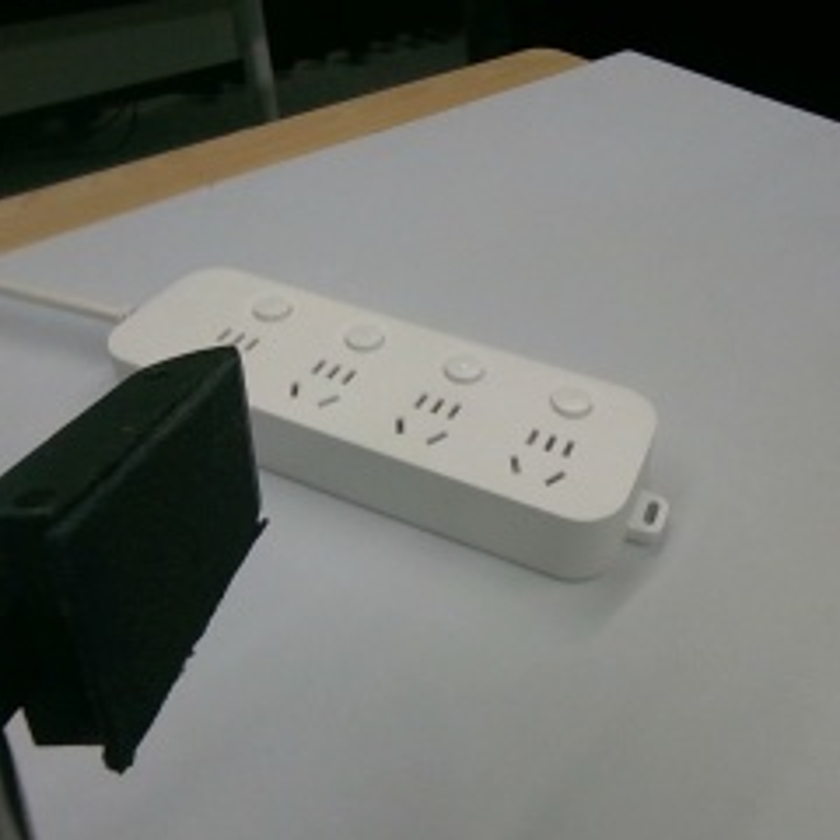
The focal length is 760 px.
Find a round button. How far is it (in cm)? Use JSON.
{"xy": [572, 404], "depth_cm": 27.1}
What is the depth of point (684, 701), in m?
0.225
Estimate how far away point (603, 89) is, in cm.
59.6
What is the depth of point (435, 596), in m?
0.246
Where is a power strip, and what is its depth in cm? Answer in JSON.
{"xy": [460, 435], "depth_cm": 25.8}
